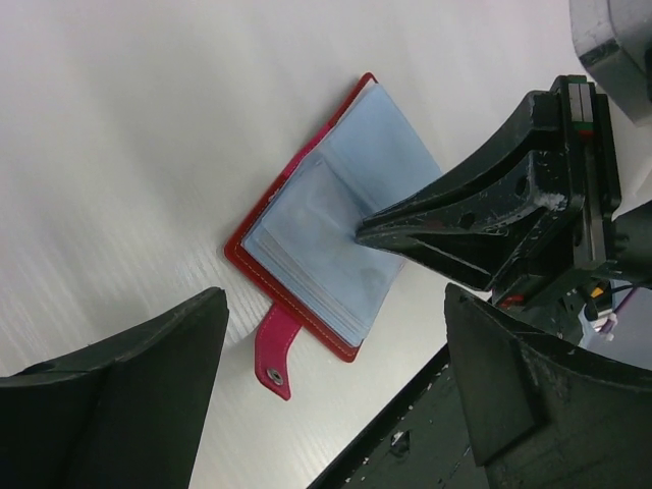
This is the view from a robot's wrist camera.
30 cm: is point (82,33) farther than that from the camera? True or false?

False.

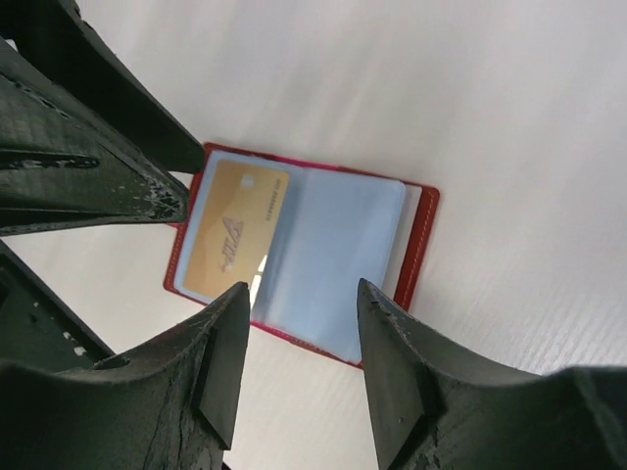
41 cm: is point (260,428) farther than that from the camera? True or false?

False.

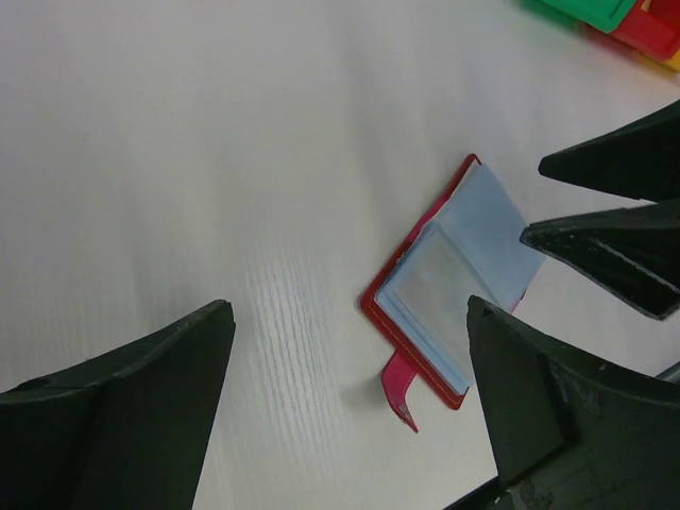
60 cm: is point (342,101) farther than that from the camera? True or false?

False.

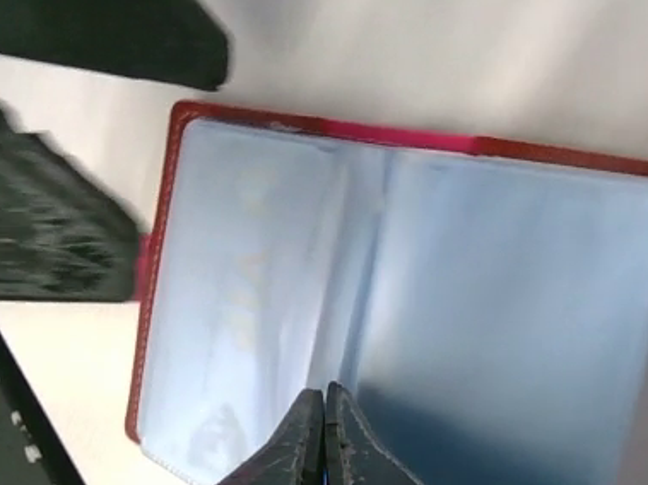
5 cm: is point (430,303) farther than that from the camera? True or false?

True.

